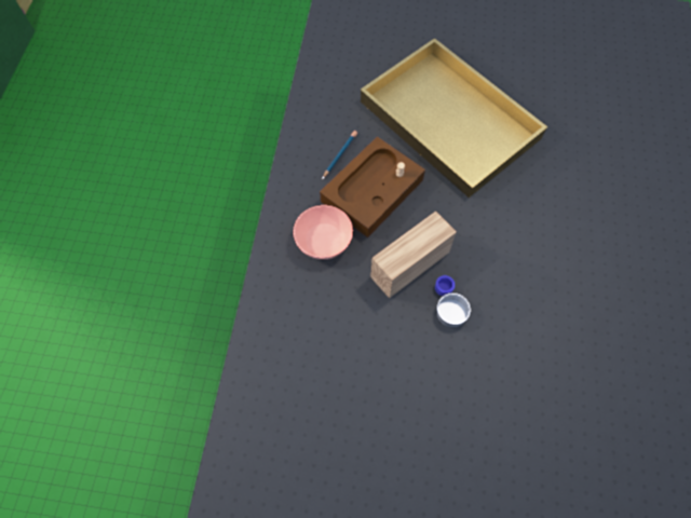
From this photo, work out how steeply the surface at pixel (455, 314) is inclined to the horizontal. 0 degrees
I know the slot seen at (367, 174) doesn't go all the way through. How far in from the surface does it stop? 1.5 centimetres
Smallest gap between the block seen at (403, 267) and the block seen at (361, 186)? 6.7 centimetres
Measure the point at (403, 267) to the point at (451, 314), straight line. 13.5 centimetres
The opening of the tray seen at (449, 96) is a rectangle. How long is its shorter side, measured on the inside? 20.7 centimetres
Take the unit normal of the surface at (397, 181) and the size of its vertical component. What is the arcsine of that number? 89 degrees
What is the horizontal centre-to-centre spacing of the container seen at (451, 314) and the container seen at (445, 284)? 5.2 centimetres
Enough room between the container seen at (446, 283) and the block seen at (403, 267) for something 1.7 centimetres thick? yep
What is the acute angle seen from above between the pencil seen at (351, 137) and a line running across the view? 60 degrees
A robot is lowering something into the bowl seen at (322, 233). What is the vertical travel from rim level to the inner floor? 3.5 centimetres
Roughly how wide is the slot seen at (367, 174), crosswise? 5.3 centimetres
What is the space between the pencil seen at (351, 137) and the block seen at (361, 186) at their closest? 3.1 centimetres
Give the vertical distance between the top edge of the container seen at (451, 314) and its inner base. 2.3 centimetres
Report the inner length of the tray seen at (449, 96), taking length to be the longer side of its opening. 31.3 centimetres
